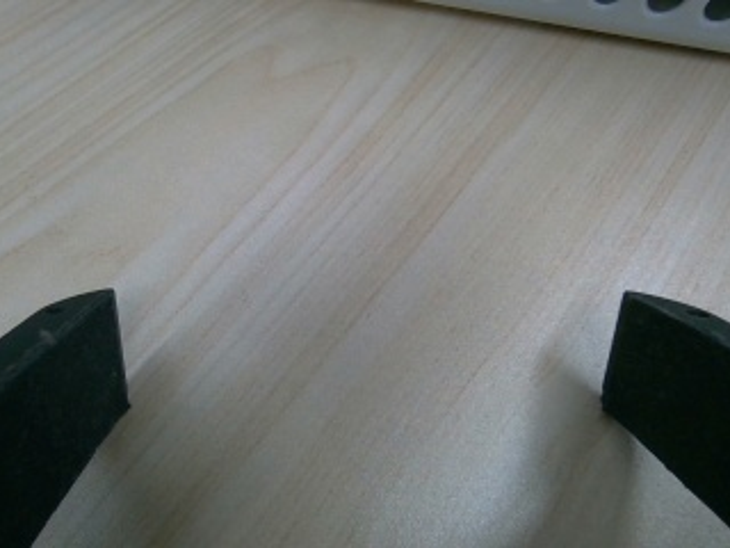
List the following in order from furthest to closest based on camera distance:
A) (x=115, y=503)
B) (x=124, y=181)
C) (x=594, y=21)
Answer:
(x=594, y=21) > (x=124, y=181) > (x=115, y=503)

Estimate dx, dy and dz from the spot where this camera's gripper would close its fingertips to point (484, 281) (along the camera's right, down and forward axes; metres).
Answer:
(0.027, -0.006, -0.002)

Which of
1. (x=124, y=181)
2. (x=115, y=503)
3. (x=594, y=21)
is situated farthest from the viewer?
(x=594, y=21)

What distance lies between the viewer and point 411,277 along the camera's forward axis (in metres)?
0.111

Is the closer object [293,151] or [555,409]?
[555,409]

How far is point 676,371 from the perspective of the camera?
7.7 cm

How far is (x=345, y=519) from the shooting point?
0.288ft

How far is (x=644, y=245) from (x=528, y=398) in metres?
0.048

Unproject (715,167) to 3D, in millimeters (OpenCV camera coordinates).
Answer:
(87, -27, 131)

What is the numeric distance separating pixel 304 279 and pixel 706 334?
7.1cm

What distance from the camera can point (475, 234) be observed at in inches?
4.62

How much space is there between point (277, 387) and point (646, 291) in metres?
0.083

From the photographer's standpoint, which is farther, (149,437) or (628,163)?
(628,163)

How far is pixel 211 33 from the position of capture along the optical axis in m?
0.142

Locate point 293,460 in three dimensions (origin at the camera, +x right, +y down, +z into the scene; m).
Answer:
(-0.014, 0.035, 0.091)

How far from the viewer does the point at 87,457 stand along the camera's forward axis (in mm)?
71

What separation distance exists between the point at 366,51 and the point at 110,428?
0.386ft

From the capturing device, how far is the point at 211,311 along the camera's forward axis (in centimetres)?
10.3

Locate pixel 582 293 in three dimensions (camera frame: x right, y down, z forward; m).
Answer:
(0.047, 0.004, 0.113)

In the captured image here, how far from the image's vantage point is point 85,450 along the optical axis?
0.070 m

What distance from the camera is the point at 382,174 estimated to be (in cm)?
12.3

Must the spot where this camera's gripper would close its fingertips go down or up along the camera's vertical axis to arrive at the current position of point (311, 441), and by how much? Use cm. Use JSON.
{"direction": "down", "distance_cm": 2.4}

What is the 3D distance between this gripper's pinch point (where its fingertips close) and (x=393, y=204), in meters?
0.026

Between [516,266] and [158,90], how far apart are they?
4.08 inches

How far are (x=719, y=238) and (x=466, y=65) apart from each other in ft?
0.251

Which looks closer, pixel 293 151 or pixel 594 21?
pixel 293 151

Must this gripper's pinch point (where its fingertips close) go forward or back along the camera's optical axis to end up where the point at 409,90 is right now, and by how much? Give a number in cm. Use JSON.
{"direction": "forward", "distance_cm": 2.3}
